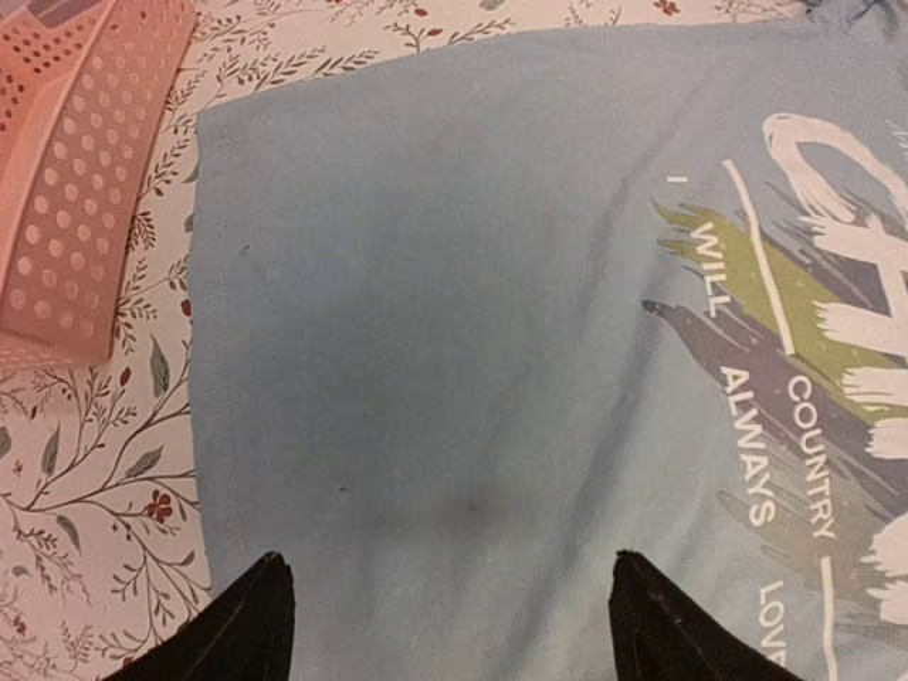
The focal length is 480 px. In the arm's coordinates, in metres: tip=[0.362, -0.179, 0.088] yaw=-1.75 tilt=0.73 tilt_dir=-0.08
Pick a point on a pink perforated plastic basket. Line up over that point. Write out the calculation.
Pink perforated plastic basket: at (87, 64)
Where the gripper would land: (471, 531)
Offset right in the image ≈ -0.188 m
Offset up in the image ≈ 0.207 m
Image right, in the arm's axes = (cos(yaw), sin(yaw)) = (cos(-1.75), sin(-1.75)) = (-0.178, -0.984)
Image up, in the arm's axes = (-sin(yaw), cos(yaw)) = (0.984, -0.178)
Move = offset right · image right + offset up · image up = -0.188 · (-0.178, -0.984) + 0.207 · (0.984, -0.178) = (0.237, 0.148) m
New position = tip + move = (0.362, -0.179) + (0.237, 0.148) = (0.599, -0.031) m
Distance to move = √(0.237² + 0.148²) = 0.279 m
Lined up already (within 0.02 m)? 0.279 ≥ 0.02, so no
